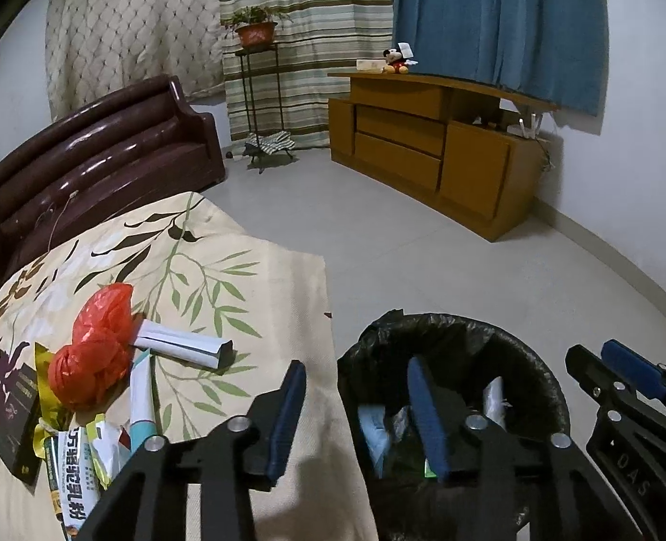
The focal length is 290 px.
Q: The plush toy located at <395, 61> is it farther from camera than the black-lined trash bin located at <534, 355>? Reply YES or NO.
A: YES
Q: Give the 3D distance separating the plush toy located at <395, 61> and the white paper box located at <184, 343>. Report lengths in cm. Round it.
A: 178
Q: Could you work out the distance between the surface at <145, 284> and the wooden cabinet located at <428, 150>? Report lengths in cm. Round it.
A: 138
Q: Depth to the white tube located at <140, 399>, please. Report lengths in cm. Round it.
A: 12
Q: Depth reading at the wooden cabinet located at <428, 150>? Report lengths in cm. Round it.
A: 130
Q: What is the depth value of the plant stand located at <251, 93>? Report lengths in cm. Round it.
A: 184
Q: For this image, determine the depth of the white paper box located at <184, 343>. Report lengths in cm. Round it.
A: 15
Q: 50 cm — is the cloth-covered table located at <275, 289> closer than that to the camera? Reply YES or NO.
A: YES
